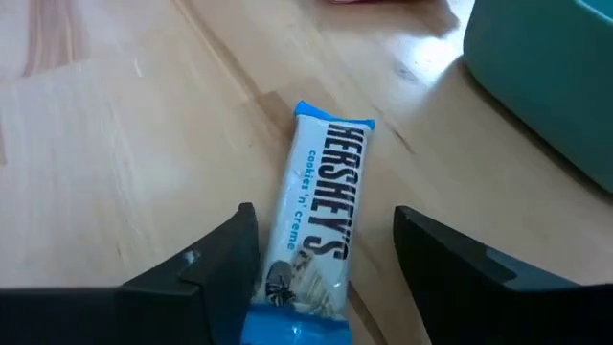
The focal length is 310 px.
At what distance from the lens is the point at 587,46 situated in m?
0.097

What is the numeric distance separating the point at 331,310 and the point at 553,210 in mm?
95

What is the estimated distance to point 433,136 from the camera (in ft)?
0.441

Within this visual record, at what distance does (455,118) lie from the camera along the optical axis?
0.140 m

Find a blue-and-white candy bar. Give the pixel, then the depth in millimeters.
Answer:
(321, 216), 102 millimeters

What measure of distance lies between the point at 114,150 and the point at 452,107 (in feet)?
0.485

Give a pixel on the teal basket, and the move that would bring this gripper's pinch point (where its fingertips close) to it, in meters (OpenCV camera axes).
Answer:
(546,76), offset (0.078, -0.053, 0.004)

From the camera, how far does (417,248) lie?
0.092 m

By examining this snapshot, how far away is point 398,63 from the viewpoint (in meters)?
0.158

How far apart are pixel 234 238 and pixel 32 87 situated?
0.135m

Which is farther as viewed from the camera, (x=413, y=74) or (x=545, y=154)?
(x=413, y=74)

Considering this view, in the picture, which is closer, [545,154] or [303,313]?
[303,313]

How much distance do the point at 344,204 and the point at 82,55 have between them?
15.0 centimetres

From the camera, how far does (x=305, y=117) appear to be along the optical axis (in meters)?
0.122

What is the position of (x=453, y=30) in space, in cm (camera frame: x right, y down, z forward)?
(8.3, -7.8, 17.4)

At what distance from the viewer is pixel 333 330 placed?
89mm

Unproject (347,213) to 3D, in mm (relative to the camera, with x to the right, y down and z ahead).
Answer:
(14, 14, 103)

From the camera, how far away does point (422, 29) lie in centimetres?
17.3

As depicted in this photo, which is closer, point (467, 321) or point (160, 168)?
point (467, 321)
